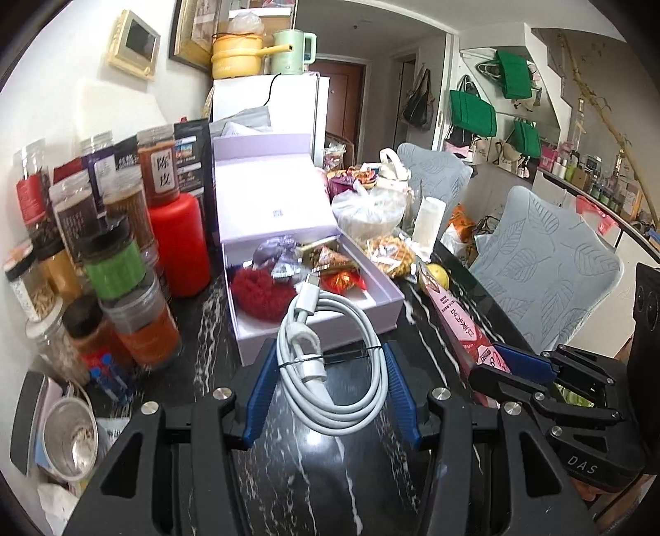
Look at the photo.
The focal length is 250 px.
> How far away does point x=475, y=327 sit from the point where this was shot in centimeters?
14.7 centimetres.
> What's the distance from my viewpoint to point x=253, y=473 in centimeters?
18.5 centimetres.
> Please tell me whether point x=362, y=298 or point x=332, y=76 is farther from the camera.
Point x=332, y=76.
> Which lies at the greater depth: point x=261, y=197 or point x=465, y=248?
Point x=465, y=248.
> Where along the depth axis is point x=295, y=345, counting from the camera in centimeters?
10.7 centimetres.
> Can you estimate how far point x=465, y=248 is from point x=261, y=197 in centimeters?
187.3 centimetres.
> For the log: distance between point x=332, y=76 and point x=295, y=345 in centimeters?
419.5 centimetres.
